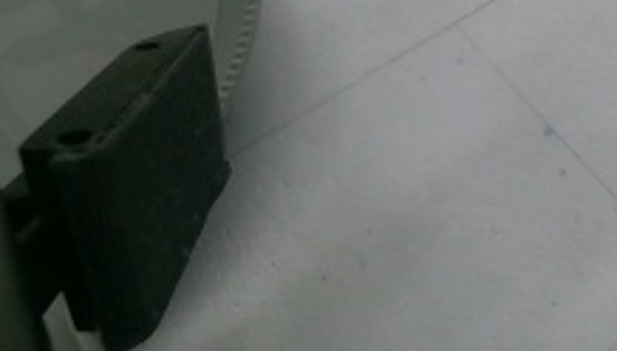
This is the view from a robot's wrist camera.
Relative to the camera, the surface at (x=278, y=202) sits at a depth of 160 millimetres.
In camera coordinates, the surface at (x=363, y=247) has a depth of 152 millimetres.
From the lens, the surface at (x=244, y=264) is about 155 millimetres away.
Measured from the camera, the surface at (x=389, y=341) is 143 millimetres away.
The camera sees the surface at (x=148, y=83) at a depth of 87 millimetres.
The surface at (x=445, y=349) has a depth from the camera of 140 millimetres.
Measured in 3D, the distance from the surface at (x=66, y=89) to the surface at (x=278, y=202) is 69 millimetres.
